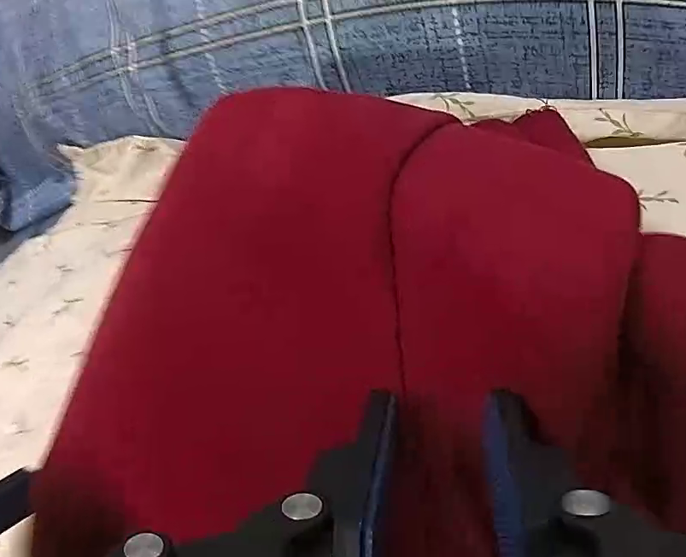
How far away from the viewer does pixel (435, 299) sit?
14.8 centimetres
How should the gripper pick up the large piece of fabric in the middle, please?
Gently pinch an edge or fold, then lift slowly.
Is pixel (554, 276) nearer to the camera than the spot @ (271, 298), or the other way round?
Pixel (554, 276)
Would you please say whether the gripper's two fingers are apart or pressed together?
The two fingers are apart, with a gap between them.
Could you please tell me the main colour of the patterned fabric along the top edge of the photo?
Blue
